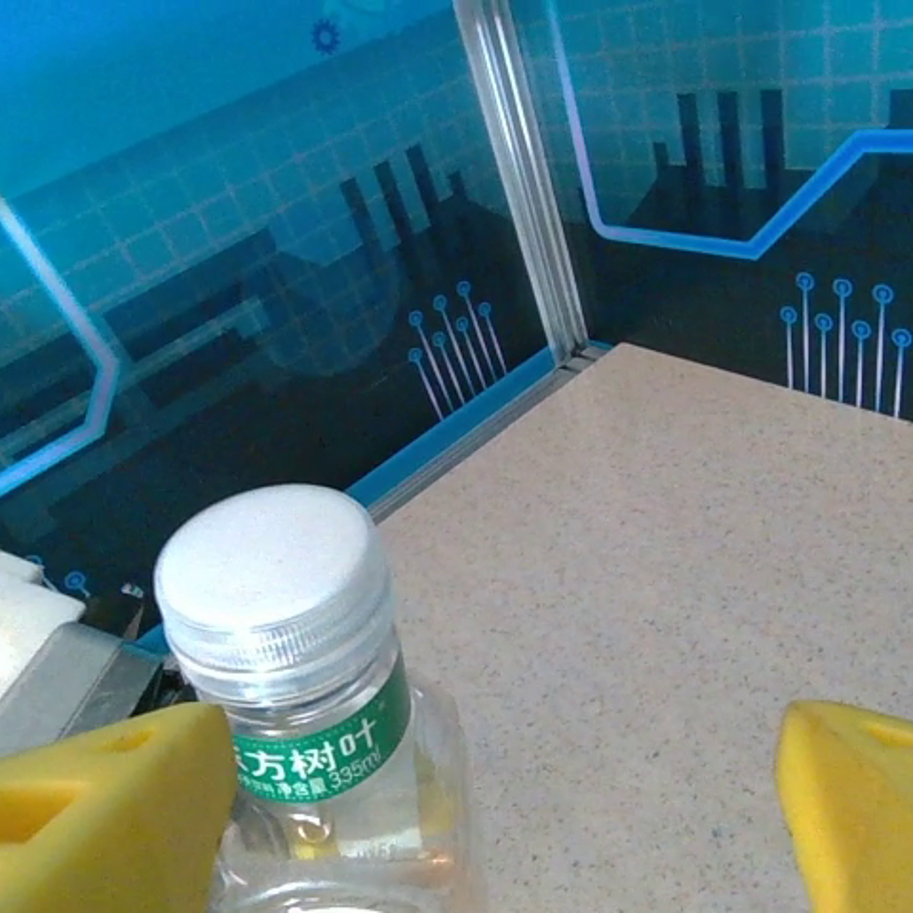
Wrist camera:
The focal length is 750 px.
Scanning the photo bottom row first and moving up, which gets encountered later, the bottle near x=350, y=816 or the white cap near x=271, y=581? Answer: The white cap
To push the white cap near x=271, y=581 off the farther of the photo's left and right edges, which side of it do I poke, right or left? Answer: Left
